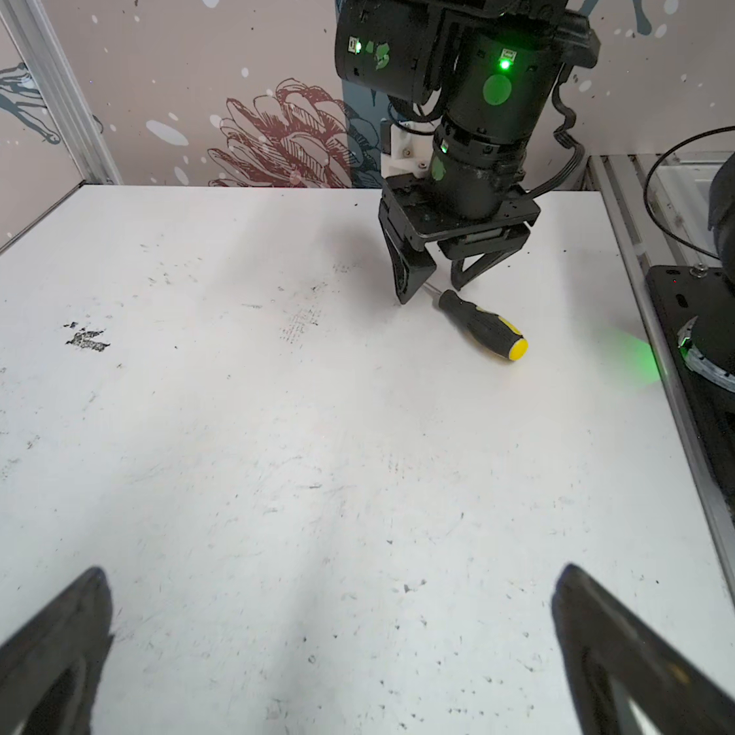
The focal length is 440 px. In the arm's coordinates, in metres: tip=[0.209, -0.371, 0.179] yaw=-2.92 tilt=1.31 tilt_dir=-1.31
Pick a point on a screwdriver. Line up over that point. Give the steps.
Screwdriver: pixel (494, 333)
Going straight down, the gripper lands at: (376, 727)
Gap right in the picture ≈ 0.110 m
Gap up in the picture ≈ 0.215 m
Picture right, in the arm's axes = (cos(yaw), sin(yaw)) = (cos(-2.92), sin(-2.92)) = (-0.976, -0.220)
Picture up, in the arm's axes = (-sin(yaw), cos(yaw)) = (0.220, -0.976)
Move = gap right × picture right + gap up × picture up = 0.110 × (-0.976, -0.220) + 0.215 × (0.220, -0.976) = (-0.060, -0.234) m
Goal = tip + move = (0.209, -0.371) + (-0.060, -0.234) = (0.149, -0.605) m
Length of the move = √((-0.060)² + (-0.234)²) = 0.242 m
Lined up before the move (within 0.02 m)? 0.242 ≥ 0.02, so no
